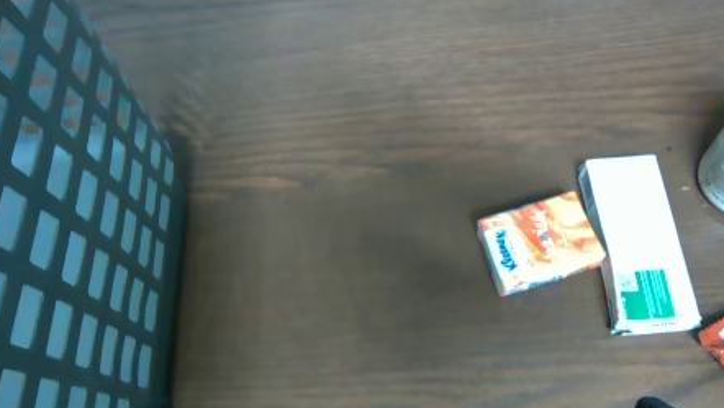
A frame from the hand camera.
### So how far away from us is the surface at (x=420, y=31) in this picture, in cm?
49.2

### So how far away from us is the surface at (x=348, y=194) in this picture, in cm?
42.9

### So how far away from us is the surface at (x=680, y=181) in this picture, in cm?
38.1

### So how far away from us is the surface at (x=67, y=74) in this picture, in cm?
28.8

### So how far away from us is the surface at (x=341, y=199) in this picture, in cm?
42.8

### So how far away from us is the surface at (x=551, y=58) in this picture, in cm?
45.2

